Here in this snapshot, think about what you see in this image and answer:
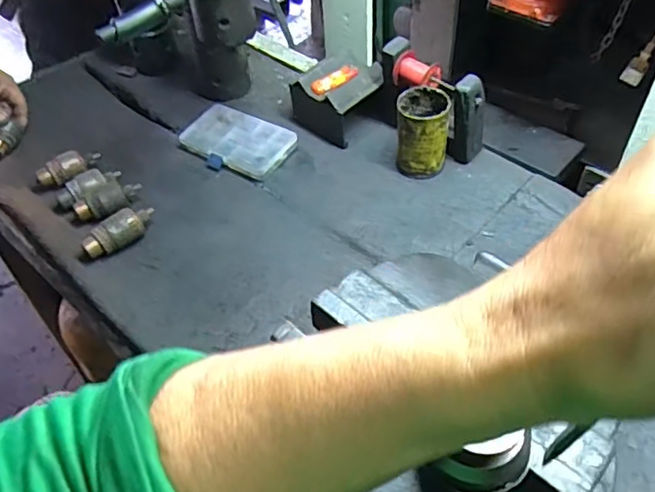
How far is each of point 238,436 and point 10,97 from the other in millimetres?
986

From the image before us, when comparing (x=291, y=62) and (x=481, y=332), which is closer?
(x=481, y=332)

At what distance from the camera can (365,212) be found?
0.836 metres

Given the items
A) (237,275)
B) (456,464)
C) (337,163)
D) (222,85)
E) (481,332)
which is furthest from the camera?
(222,85)

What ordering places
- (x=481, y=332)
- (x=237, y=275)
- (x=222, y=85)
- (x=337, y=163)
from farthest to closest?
(x=222, y=85) > (x=337, y=163) > (x=237, y=275) > (x=481, y=332)

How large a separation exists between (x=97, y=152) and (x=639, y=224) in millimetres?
923

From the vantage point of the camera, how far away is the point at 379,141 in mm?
910

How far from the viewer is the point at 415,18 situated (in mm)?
1410

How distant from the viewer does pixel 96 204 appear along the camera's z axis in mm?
835

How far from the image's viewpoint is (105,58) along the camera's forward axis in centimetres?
113.8

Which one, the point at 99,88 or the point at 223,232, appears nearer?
the point at 223,232

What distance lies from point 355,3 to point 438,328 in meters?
1.054

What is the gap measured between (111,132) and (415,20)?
813 millimetres

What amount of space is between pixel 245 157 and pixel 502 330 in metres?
0.766

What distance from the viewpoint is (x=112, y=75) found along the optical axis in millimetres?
1105

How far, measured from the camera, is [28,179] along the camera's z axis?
933 millimetres

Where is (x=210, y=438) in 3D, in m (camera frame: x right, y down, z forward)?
(-0.039, 0.065, 0.194)

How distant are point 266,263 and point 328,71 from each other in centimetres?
33.7

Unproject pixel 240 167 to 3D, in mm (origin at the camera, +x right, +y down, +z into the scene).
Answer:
(-133, -121, 885)

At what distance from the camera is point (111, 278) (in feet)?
2.542

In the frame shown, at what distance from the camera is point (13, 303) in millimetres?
1845

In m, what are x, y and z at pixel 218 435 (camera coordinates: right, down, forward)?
(-0.037, 0.064, 0.194)

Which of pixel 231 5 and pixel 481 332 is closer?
pixel 481 332
